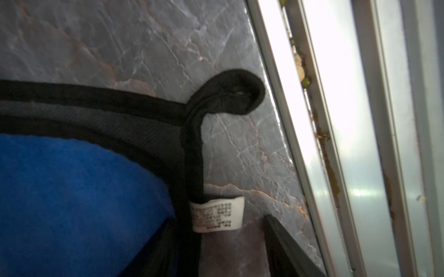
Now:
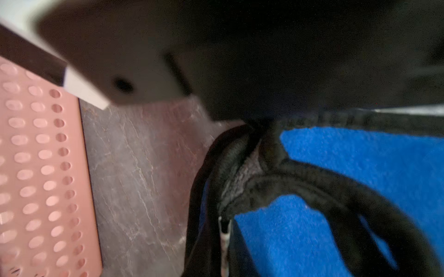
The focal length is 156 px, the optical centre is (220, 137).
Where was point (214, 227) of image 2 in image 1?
moved
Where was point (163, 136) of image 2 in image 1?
out of view
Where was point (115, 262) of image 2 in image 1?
out of view
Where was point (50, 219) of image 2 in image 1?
out of view
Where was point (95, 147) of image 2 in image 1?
out of view
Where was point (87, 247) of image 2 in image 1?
out of view
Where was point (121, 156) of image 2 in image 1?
out of view
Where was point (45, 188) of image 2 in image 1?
out of view
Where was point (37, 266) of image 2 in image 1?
out of view
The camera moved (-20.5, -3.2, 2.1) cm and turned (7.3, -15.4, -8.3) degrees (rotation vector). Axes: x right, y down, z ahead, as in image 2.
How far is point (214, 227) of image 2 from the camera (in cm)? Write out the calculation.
In image 1: it moved, so can't triangulate
Estimated depth ≈ 8.3 cm
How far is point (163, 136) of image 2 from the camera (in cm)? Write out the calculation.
In image 1: out of view, so can't triangulate
Estimated depth ≈ 15.5 cm
